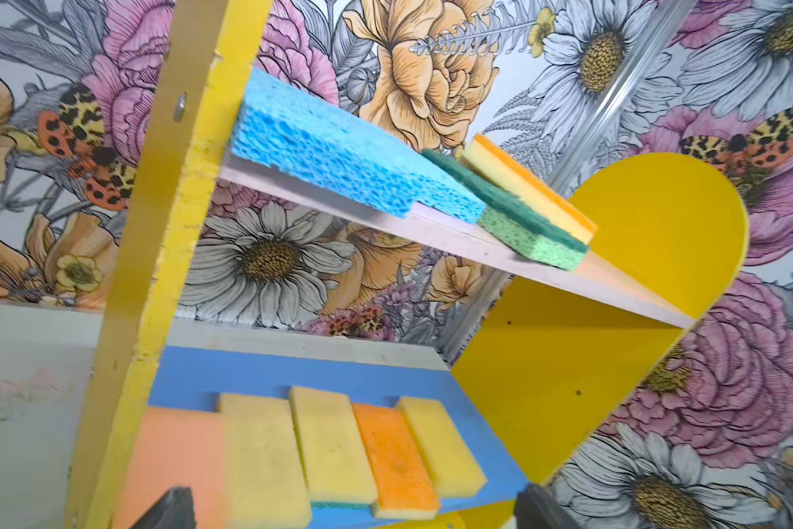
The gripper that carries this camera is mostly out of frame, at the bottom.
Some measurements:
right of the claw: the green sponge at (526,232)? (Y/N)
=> Y
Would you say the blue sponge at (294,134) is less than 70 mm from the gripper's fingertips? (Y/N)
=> N
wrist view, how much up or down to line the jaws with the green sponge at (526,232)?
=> Roughly 9 mm up.
